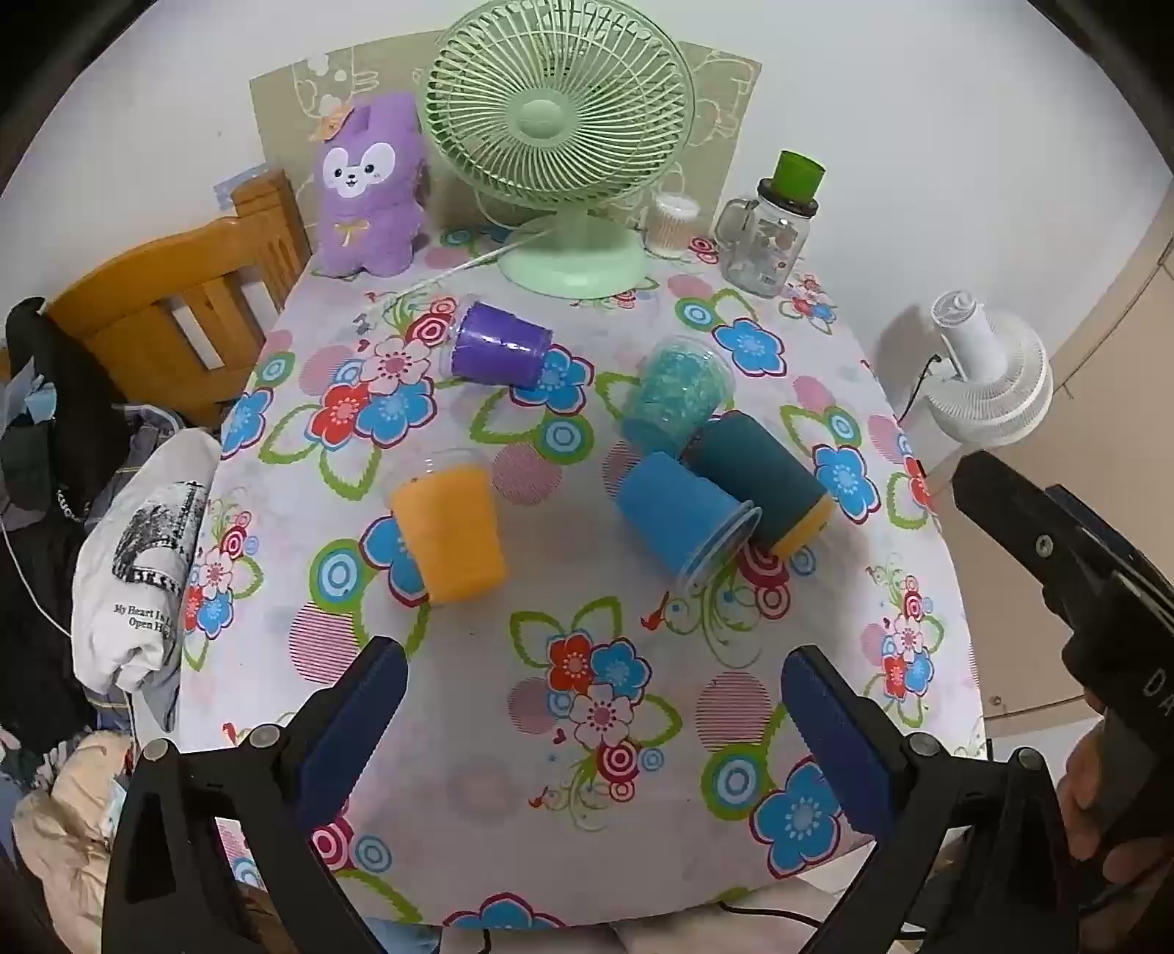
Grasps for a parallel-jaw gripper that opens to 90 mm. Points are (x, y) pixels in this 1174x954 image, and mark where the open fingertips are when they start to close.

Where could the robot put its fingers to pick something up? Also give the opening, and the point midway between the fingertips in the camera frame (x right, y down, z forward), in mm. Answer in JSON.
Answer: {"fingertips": [[448, 365], [558, 356]], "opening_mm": 90, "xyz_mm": [-71, -122, 345]}

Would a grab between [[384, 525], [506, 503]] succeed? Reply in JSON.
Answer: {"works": true}

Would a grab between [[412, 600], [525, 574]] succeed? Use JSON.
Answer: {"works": true}

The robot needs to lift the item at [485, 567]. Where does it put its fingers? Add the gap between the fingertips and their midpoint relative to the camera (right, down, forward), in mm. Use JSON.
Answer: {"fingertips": [[387, 538], [507, 503]], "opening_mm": 82, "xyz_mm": [-92, 6, 276]}

